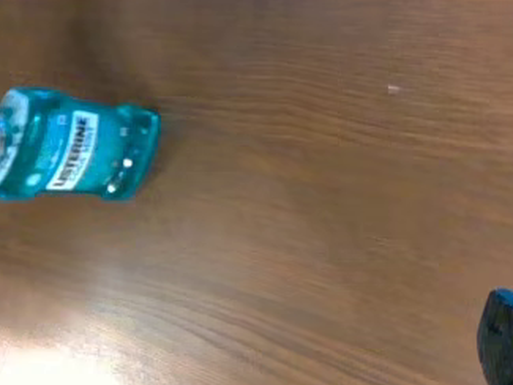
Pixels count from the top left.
Input: I need to line up with the bottle. How far sideways? A rough figure will do.
Output: Left: 113 mm.
Input: What's the camera depth reading for the bottle? A rough figure will do.
Output: About 331 mm.
